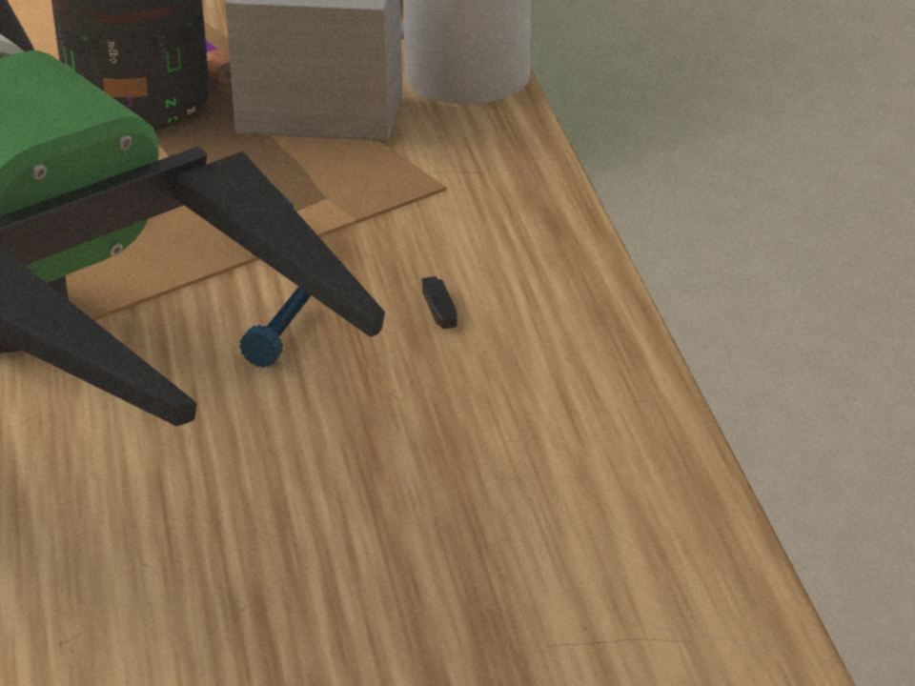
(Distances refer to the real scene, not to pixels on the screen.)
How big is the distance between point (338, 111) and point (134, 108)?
0.112 meters

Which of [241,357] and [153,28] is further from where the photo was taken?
[153,28]

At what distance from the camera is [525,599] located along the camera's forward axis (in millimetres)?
822

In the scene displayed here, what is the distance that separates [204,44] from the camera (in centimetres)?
114.8

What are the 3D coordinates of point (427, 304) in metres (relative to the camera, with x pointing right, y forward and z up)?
(-0.015, 0.999, 0.019)

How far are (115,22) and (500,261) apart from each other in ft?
0.823

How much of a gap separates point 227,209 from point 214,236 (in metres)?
0.382

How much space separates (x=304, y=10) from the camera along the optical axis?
1.094 m

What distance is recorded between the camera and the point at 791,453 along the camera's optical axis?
2.250m

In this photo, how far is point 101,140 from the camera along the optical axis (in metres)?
0.656

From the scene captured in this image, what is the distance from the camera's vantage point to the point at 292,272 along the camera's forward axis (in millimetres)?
658

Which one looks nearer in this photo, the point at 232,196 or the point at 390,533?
the point at 232,196

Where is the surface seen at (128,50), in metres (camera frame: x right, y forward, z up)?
(-0.177, 1.109, 0.158)

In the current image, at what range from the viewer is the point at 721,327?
245.4 cm

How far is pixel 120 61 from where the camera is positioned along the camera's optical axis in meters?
1.112

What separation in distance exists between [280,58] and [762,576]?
433 millimetres

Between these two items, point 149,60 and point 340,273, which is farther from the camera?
point 149,60

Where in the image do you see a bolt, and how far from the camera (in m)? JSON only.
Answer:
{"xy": [267, 337], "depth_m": 0.947}
